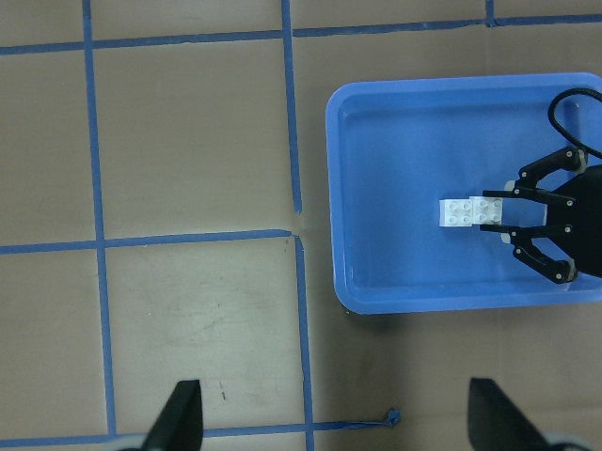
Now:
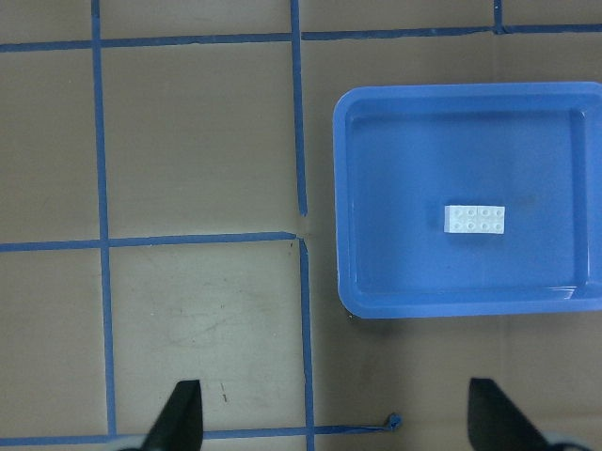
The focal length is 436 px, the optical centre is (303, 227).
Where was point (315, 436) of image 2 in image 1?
[314, 432]
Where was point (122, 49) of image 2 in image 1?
[114, 49]
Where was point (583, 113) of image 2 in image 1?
[577, 104]
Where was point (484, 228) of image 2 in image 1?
[482, 220]
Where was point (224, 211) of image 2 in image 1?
[219, 210]
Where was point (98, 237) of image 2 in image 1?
[93, 238]
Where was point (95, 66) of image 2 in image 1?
[87, 67]
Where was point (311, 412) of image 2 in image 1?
[310, 408]
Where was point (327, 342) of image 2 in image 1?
[325, 338]
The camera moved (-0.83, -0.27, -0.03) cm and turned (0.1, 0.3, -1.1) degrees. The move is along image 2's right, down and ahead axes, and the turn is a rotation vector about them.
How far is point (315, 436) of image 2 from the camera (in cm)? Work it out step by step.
In image 1: (314, 432)
Lens distortion: small
With the camera's turn undone = (314, 432) rotated by (-0.1, -0.3, 1.1) degrees = (308, 433)
Shift in x = 308 - 315 = -7 px, too small to triangulate
Depth by eye ≈ 53.3 cm
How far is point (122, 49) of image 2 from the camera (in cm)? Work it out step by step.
In image 1: (114, 49)
Lens distortion: small
With the camera's turn undone = (114, 49) rotated by (-0.1, -0.3, 1.1) degrees = (115, 46)
Shift in x = 115 - 122 = -7 px, too small to triangulate
Depth by eye ≈ 52.9 cm
